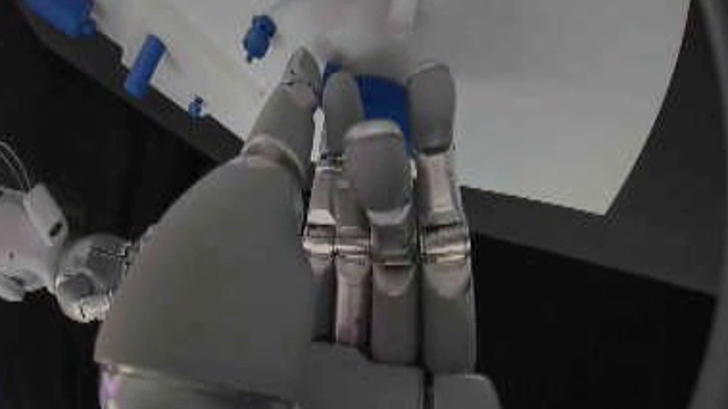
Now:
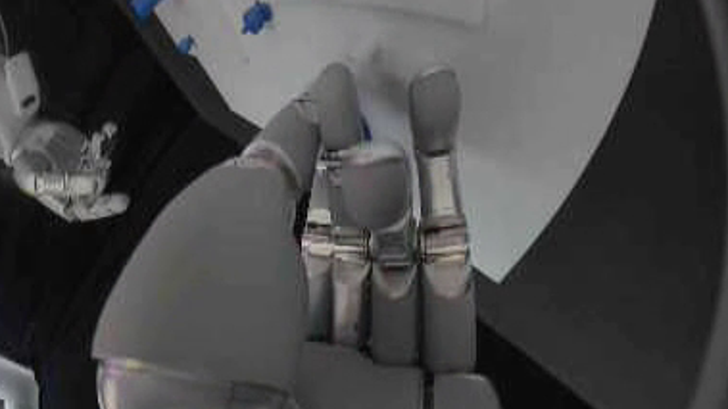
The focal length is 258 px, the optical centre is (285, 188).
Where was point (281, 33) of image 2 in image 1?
[291, 41]
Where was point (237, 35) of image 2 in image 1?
[243, 69]
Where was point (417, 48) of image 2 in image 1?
out of view
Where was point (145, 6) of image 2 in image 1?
[139, 84]
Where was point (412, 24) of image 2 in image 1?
out of view
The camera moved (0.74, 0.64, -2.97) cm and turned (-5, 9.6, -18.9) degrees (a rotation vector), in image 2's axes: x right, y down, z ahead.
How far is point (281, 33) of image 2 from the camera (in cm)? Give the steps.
Same point in image 1: (291, 41)
Lens distortion: too large to triangulate
Depth by eye ≈ 15.9 cm
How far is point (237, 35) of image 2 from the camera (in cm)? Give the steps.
Same point in image 1: (243, 69)
Lens distortion: too large to triangulate
Depth by eye ≈ 20.2 cm
